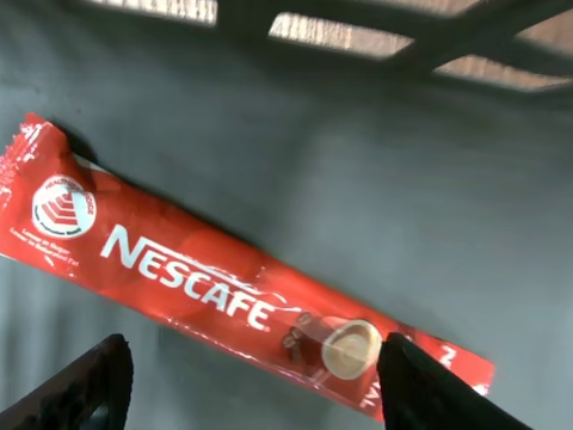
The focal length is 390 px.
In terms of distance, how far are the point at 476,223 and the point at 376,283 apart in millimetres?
36

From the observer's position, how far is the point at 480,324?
0.13 meters

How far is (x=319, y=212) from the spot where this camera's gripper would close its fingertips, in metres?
0.05

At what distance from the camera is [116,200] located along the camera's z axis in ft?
0.35

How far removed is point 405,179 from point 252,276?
0.180 feet

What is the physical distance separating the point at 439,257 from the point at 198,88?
90mm

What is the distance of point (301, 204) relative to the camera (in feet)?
0.39

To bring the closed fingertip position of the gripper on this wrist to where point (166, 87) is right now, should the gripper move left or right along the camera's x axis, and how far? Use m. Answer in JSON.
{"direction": "left", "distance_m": 0.026}

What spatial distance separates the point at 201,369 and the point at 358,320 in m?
0.05

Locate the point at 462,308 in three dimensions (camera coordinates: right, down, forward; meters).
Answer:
(0.058, 0.031, 0.131)

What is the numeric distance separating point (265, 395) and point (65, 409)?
79 millimetres

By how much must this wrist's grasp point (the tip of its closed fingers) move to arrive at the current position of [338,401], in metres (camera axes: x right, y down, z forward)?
(0.025, 0.028, 0.035)

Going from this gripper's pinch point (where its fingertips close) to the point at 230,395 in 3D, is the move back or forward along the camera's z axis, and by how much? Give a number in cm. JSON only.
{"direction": "forward", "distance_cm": 3.2}

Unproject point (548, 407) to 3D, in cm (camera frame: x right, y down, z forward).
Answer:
(9.4, 7.0, 14.6)

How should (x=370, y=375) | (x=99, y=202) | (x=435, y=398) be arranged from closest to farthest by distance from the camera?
(x=435, y=398), (x=99, y=202), (x=370, y=375)

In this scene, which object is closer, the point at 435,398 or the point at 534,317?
the point at 435,398

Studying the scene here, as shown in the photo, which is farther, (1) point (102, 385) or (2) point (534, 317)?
(2) point (534, 317)

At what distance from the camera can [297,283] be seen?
0.397 feet

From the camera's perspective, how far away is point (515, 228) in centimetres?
12.8

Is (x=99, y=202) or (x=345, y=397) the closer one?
(x=99, y=202)

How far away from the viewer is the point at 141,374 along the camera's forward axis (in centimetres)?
12.0

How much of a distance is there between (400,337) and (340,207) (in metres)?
0.04

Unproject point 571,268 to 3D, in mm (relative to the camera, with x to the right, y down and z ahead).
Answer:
(94, 18, 134)

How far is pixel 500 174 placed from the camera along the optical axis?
0.12m

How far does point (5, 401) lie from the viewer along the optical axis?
0.11 meters

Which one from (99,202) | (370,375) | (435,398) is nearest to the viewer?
(435,398)

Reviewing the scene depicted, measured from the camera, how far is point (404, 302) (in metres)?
0.13
